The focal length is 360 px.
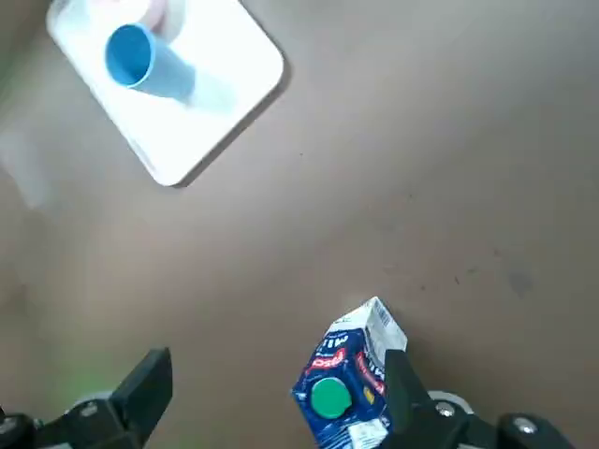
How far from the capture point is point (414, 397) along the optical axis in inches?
4.23

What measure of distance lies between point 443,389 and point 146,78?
1.774 feet

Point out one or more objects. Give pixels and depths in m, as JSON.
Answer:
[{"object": "white tray", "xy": [216, 104], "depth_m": 0.522}]

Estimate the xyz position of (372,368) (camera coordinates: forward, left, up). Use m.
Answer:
(0.347, -0.069, -0.137)

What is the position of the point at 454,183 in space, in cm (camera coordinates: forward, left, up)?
(44.3, -18.8, 5.2)

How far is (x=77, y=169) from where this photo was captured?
0.62 metres

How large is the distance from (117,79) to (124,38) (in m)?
0.05

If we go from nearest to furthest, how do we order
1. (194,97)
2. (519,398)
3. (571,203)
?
(571,203) → (519,398) → (194,97)

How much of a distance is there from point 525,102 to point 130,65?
1.642 ft

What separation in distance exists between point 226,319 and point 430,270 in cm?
30.6

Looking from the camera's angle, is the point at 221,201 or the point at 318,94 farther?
the point at 221,201

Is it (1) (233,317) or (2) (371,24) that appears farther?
(1) (233,317)

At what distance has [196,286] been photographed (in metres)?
0.56

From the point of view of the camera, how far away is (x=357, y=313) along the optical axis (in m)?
0.45

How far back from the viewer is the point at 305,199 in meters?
0.50

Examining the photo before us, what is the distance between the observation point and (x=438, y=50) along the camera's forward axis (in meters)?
0.44

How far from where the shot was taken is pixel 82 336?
64.6 centimetres

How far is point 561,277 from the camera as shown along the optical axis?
0.42m
